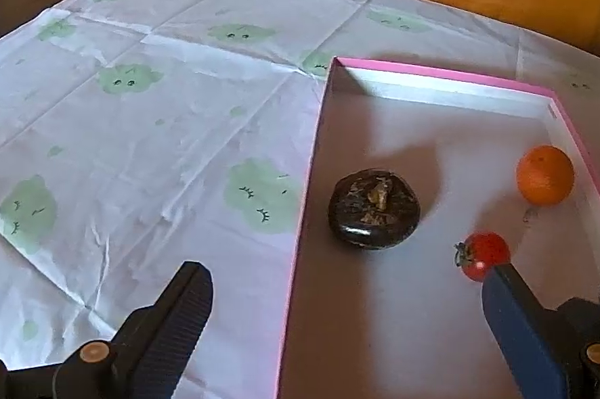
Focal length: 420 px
Measured side to side, is the dark brown round fruit at (374, 211) larger than 6.9 cm? No
Which is further off, the orange at (543, 174) or the small red tomato at (483, 250)? The orange, I'd say.
